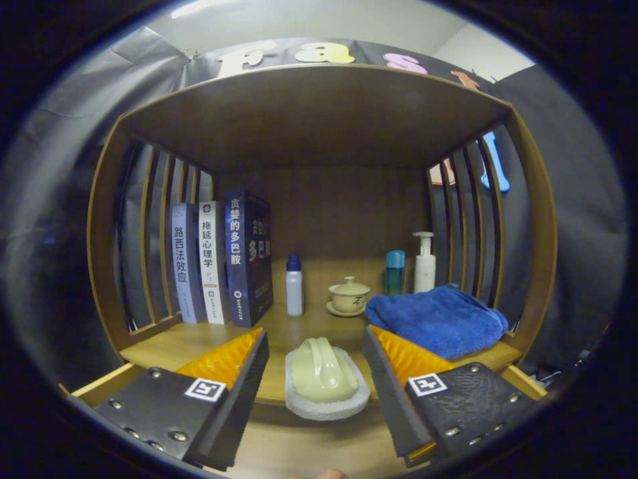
**Is the pump bottle at <425, 263> nearer the camera than the wooden countertop at <197, 343> is? (yes/no)**
No

**Along the viewing direction, how far away is the folded blue towel at <440, 319> (inches)? Digits only.**
9.1

**Next, the distance between the wooden countertop at <197, 343> and the small white bottle at <295, 285>. Report lengths in inches. Digits only.**
8.4

**Which is closer: the point at <395, 241>, the saucer at <337, 313>?**
saucer at <337, 313>

